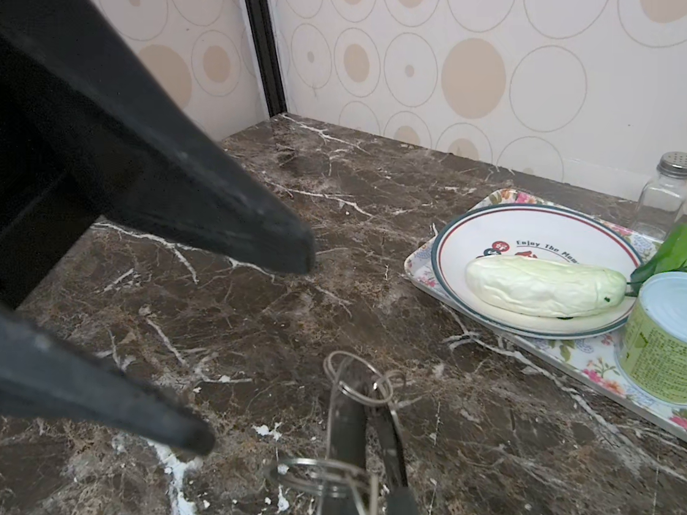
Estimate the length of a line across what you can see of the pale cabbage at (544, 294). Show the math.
Actual size ≈ 4.7 cm
Edges: (541, 317), (549, 260)
Size in the image = sqrt((549 - 541)^2 + (317 - 260)^2) = 58 px
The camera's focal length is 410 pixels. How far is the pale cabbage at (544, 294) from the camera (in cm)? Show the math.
Distance = focal length * actual size / size in the image = 410 * 4.7 / 58 = 33.2 cm
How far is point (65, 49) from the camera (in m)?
0.077
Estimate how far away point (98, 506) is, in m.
0.279
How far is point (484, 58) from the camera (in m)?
0.592
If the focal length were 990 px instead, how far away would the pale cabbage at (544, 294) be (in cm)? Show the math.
Distance = focal length * actual size / size in the image = 990 * 4.7 / 58 = 80.2 cm
